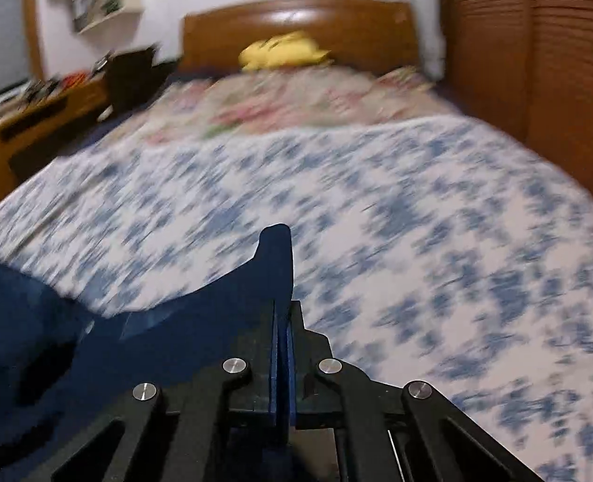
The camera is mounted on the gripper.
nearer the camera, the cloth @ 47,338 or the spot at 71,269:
the cloth @ 47,338
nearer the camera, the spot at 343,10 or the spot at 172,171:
the spot at 172,171
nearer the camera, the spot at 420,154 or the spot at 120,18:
the spot at 420,154
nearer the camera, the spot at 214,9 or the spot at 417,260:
the spot at 417,260
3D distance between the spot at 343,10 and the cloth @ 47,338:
174.8 cm
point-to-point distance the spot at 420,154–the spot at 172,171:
45.7 cm
